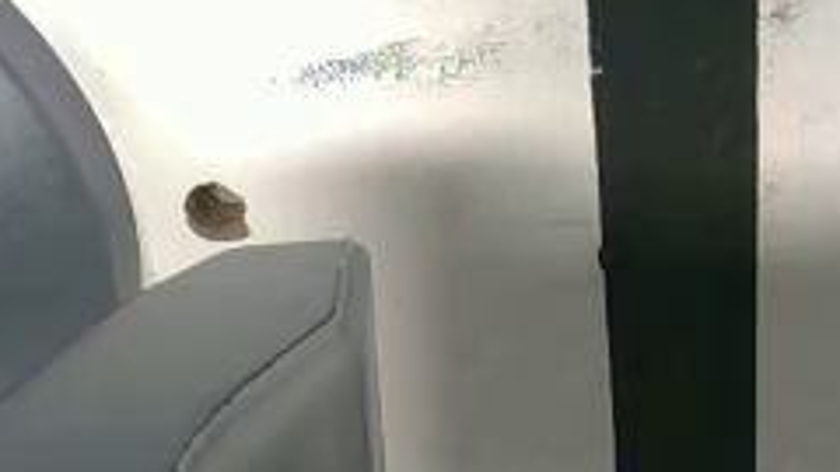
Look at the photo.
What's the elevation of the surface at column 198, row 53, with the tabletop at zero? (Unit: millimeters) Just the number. 0
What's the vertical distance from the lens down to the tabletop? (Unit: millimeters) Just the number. 165
